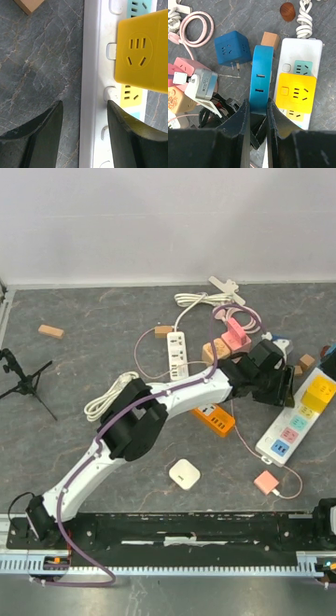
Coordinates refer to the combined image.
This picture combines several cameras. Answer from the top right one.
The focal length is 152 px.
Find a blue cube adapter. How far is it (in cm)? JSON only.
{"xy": [231, 48], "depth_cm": 31.7}
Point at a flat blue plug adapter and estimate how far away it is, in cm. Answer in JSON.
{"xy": [261, 77], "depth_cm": 12.7}
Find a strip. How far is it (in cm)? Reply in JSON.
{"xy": [299, 49], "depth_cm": 29.8}
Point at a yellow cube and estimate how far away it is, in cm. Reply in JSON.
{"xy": [297, 92], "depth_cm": 24.1}
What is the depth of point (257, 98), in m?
0.13
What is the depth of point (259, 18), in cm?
35.9
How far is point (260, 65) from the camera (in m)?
0.12
